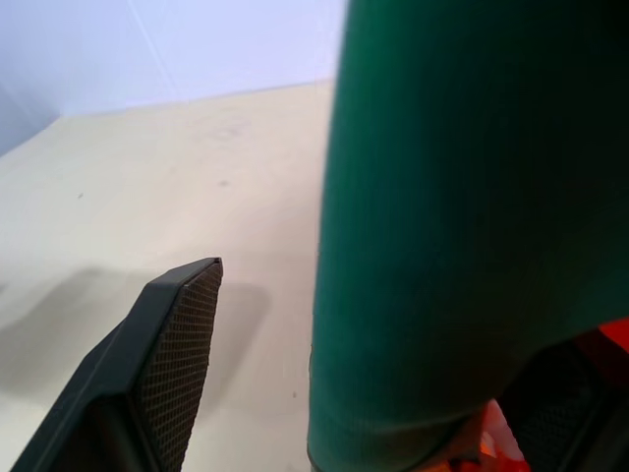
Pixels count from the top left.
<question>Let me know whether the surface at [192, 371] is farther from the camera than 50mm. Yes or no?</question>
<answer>Yes</answer>
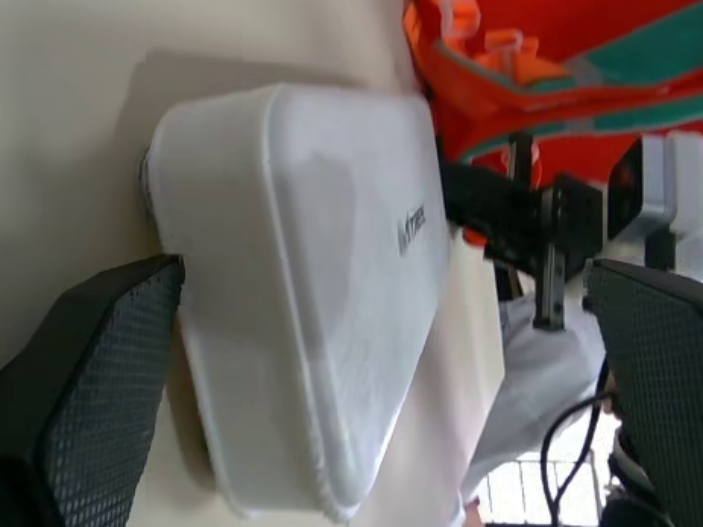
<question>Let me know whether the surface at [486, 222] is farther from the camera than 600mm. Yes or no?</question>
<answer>No</answer>
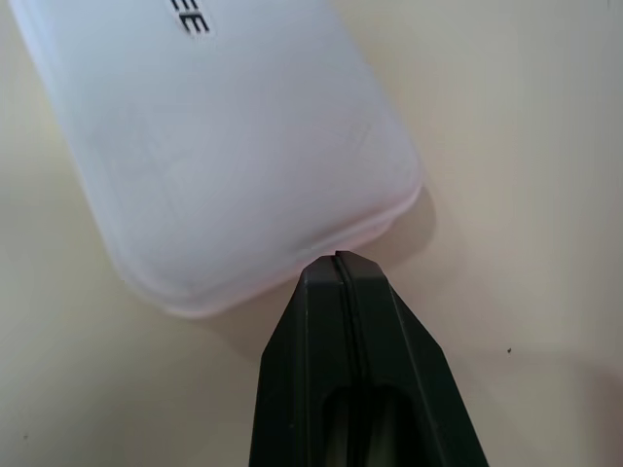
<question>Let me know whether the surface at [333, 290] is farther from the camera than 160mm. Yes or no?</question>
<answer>No</answer>
